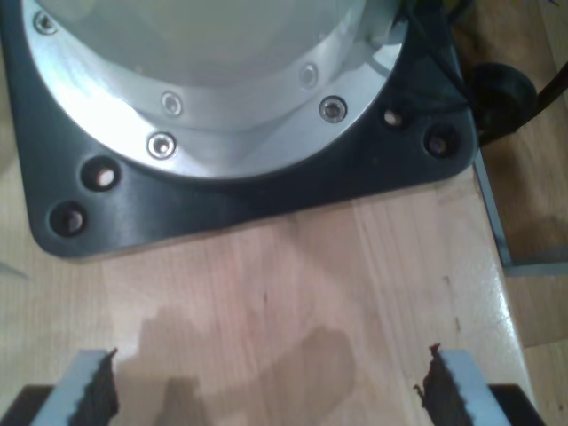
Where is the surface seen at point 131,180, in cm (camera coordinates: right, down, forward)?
(-4.9, -1.2, 17.3)

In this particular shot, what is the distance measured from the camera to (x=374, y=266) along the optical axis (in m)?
0.176

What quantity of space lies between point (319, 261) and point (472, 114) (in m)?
0.069

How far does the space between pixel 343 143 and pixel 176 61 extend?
68mm

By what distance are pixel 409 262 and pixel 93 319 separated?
103 mm

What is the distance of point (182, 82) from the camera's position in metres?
0.136

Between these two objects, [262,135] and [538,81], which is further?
[538,81]

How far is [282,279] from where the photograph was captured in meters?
0.176

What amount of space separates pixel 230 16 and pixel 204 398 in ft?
0.380

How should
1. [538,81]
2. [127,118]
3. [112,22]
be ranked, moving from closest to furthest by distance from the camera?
[112,22]
[127,118]
[538,81]

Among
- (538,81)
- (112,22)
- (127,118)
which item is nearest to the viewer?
(112,22)

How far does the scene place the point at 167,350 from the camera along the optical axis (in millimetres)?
173

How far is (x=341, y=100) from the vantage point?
16.6cm

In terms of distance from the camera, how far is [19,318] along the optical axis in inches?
6.82

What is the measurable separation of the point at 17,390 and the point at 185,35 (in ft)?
0.410

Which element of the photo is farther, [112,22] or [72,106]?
[72,106]

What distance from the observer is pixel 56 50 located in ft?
0.549

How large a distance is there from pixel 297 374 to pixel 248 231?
0.159 feet

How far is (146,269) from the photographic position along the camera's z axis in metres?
0.175

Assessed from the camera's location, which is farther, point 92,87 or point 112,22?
point 92,87

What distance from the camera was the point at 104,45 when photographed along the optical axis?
0.124 metres

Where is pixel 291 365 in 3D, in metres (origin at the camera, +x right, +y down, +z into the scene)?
(0.002, 0.047, 0.173)

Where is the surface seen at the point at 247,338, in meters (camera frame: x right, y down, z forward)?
(-0.012, 0.039, 0.173)
